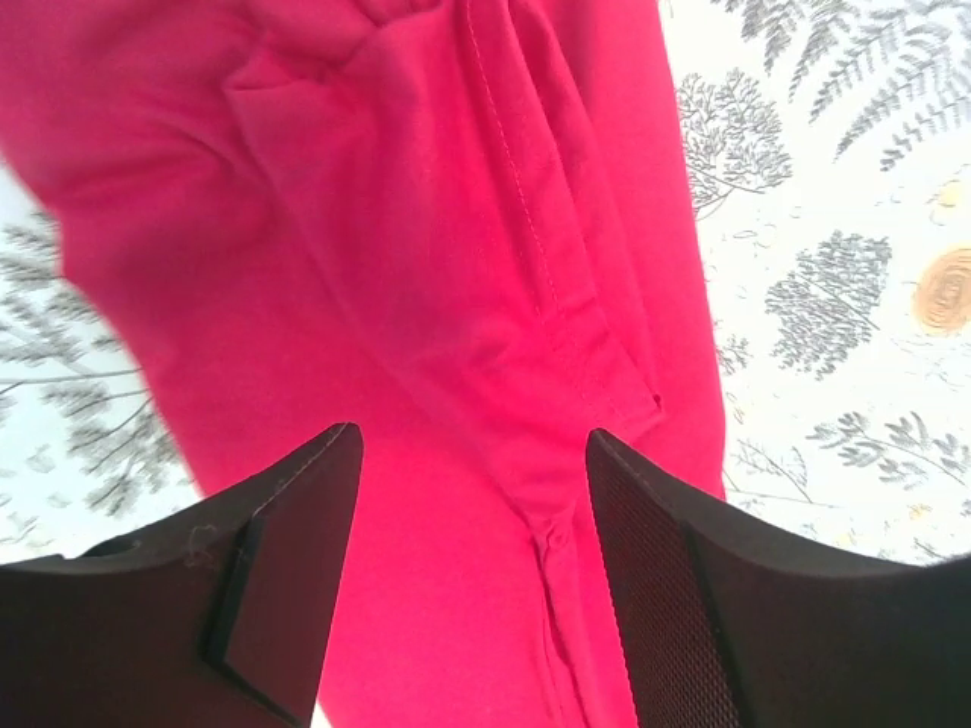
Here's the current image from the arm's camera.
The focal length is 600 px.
**Would the hand remain short of the fabric near [402, 220] following a 17cm forward move along its axis? Reply YES or NO.**
NO.

**If you want to line up with the fabric near [402, 220], is it a left or a right move?**
left

